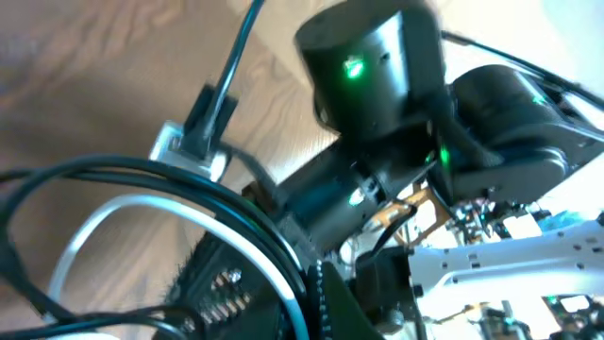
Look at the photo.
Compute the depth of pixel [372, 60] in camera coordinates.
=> 13.8 cm, roughly.
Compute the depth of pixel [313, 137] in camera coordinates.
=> 71.6 cm, roughly.
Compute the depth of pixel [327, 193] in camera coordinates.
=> 18.6 cm, roughly.
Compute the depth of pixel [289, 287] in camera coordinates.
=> 7.6 cm, roughly.
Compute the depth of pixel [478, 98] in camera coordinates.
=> 18.7 cm, roughly.
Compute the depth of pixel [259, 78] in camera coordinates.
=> 65.0 cm, roughly.
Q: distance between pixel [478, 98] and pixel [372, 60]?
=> About 9.1 cm, straight-line.
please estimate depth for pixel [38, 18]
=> 34.0 cm, roughly.
